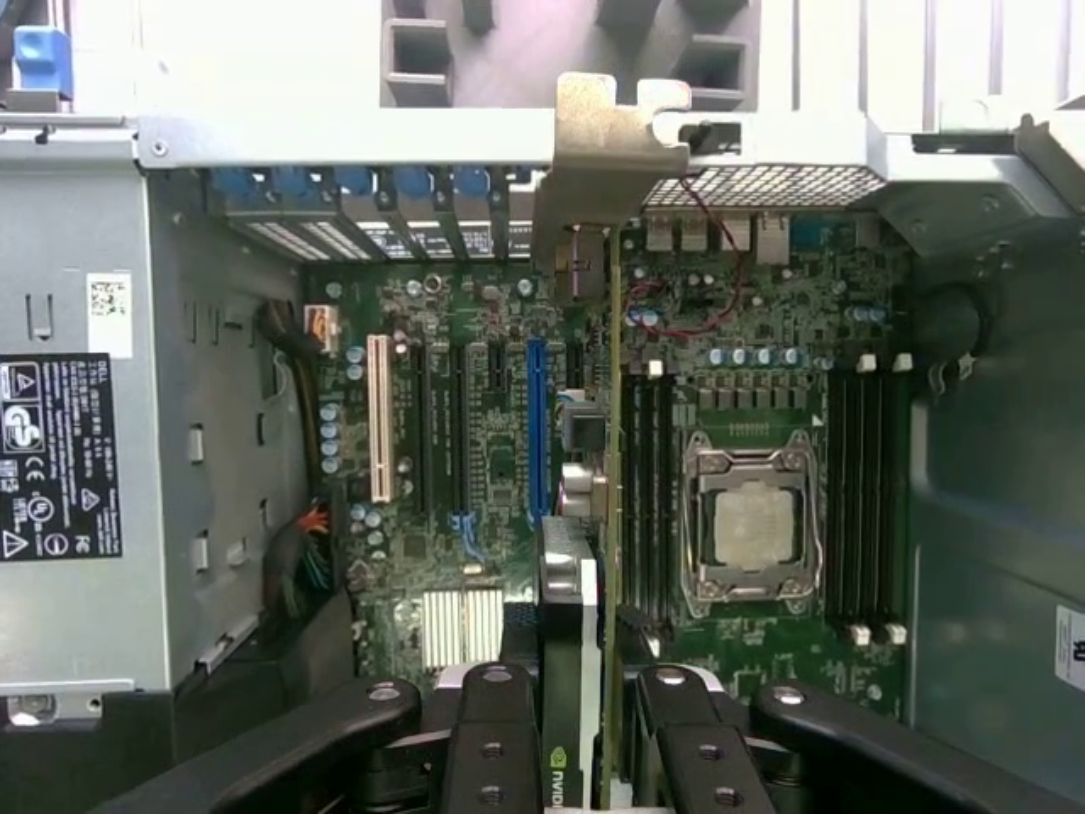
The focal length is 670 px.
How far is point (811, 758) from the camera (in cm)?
9.3
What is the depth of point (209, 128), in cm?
19.8
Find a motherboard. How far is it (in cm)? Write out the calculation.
Pixel: (763, 331)
Edge pixels: (321, 464), (902, 464)
Apparent span = 902 - 321 = 581 px
Actual span: about 31.5 cm
Depth = focal length * actual span / apparent span = 670 * 31.5 / 581 = 36.3 cm
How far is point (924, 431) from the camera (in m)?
0.361
